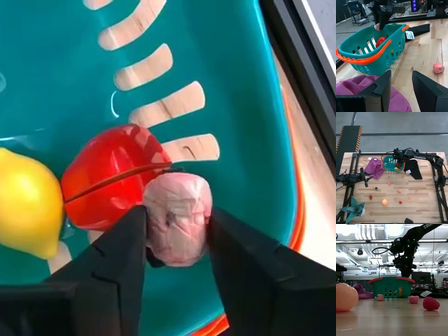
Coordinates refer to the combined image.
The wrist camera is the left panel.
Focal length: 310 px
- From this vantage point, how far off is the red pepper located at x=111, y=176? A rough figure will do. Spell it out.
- one hundred forty-seven millimetres
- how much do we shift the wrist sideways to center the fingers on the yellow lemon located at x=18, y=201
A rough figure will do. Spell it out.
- seventy-seven millimetres left
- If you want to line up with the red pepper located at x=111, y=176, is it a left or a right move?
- left
